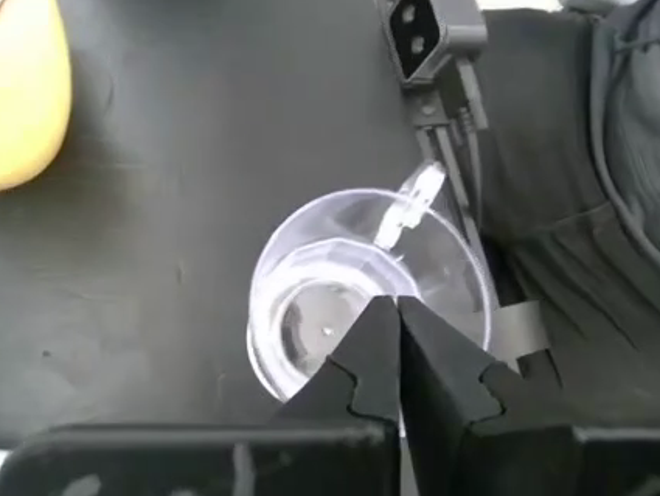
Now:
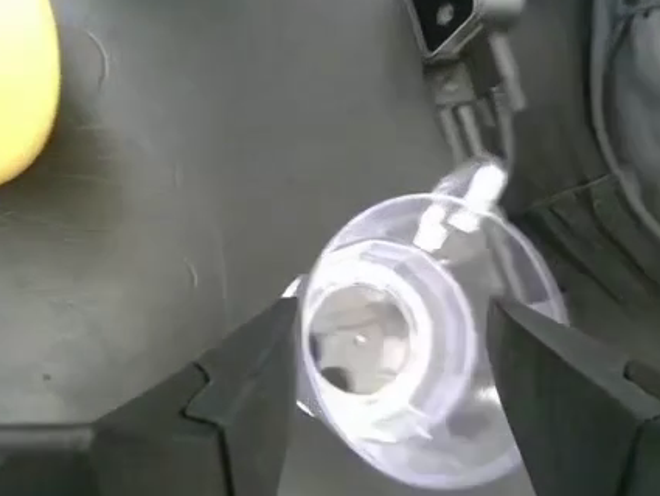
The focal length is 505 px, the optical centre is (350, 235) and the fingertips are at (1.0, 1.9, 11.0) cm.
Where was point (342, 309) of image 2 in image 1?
[312, 303]
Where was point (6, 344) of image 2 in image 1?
[14, 324]
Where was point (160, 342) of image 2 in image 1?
[152, 330]
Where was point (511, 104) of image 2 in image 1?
[477, 124]
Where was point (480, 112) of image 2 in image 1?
[452, 132]
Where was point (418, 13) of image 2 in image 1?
[396, 42]
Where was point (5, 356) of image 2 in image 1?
[12, 335]
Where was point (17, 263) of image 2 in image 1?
[27, 254]
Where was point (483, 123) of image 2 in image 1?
[455, 142]
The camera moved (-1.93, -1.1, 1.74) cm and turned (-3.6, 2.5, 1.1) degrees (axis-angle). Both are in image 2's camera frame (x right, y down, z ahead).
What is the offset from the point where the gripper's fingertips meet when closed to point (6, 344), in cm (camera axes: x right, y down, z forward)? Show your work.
Match in image 1: (14, 324)
Lens distortion: small
With the camera's turn undone = (14, 324) rotated by (3.6, -2.5, -1.1) degrees = (-14, 301)
Shift in y = 301 - 344 = -43 px
Pixels from centre = 301 - 235 = 66 px
Depth = (focal length * move down - pixels from centre * move ahead) / shift = (505 * (-1.1) - 66 * 1.74) / (-43) = (-555.5 - 114.84) / (-43) = -670.34 / (-43) = 15.6 cm
Right of the camera: about -10.8 cm
Down from the camera: about 3.4 cm
From the fingertips = (right, down, depth) - fingertips = (-10.8, 3.4, 15.6) - (1.0, 1.9, 11.0) = (-11.8, 1.5, 4.6) cm
Between the fingers? no
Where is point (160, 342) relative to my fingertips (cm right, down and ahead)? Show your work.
Match in image 1: (152, 330)
Lens distortion: small
With the camera's turn undone = (152, 330) rotated by (3.6, -2.5, -1.1) degrees = (130, 303)
Shift in y = 303 - 342 = -39 px
Pixels from centre = 303 - 235 = 68 px
Depth = (focal length * move down - pixels from centre * move ahead) / shift = (505 * (-1.1) - 68 * 1.74) / (-39) = (-555.5 - 118.32) / (-39) = -673.82 / (-39) = 17.3 cm
Right of the camera = (x - centre x) * depth / focal length = (160 - 350) * 17.3 / 505 = -6.5 cm
Down from the camera = (y - centre y) * depth / focal length = (342 - 235) * 17.3 / 505 = 3.7 cm
From the fingertips = (right, down, depth) - fingertips = (-6.5, 3.7, 17.3) - (1.0, 1.9, 11.0) = (-7.5, 1.8, 6.3) cm
Between the fingers? no
